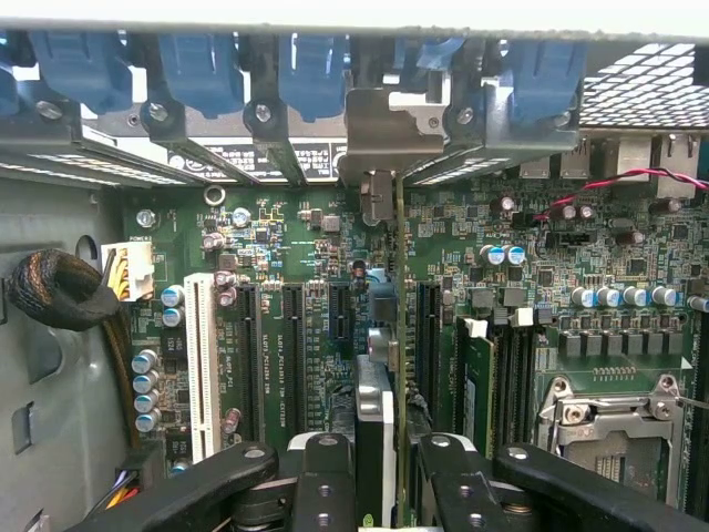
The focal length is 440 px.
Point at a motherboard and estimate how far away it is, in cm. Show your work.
Pixel: (552, 324)
Edges: (130, 307), (697, 347)
Size in pixels = √((697 - 130)² + (347 - 307)²) = 568 px
Actual size ≈ 28.1 cm
Depth = focal length · actual size / size in pixels = 440 · 28.1 / 568 = 21.8 cm
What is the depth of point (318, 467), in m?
0.091
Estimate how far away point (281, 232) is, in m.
0.203
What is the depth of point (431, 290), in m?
0.202
